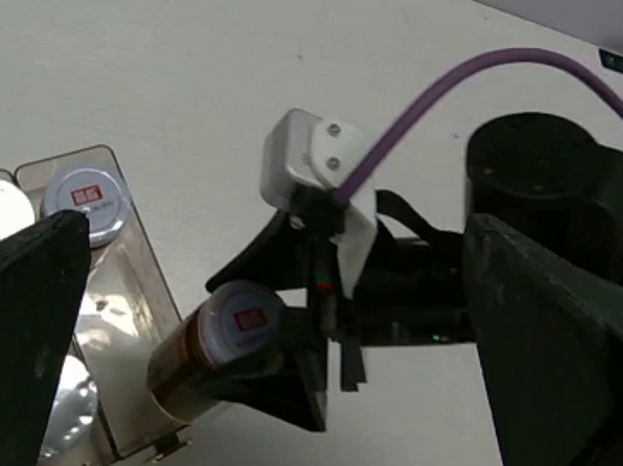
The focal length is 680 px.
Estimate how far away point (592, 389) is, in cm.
8.3
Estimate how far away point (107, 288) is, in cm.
55.8
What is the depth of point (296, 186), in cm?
28.2
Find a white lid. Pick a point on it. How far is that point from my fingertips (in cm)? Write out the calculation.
Where the fingertips would meet: at (272, 227), depth ≈ 14.9 cm
White lid: at (238, 317), depth ≈ 38.9 cm
Forward = object depth - fingertip depth = 38.9 - 14.9 = 24.0 cm
Right of the fingertips ≈ -2.8 cm
Down from the fingertips ≈ 7.9 cm
Straight-line distance = √(forward² + right² + down²) = √(24.0² + (-2.8)² + 7.9²) = 25.4 cm
